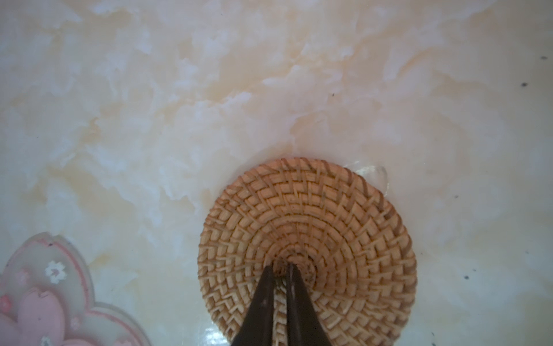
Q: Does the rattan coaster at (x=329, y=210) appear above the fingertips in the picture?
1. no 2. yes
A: 2
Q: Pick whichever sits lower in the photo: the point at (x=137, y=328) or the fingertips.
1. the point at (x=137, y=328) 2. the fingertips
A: 1
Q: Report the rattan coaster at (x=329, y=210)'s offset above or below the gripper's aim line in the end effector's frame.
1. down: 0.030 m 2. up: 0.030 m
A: 2
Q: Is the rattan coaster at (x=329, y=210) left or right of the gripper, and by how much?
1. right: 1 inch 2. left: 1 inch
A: 1
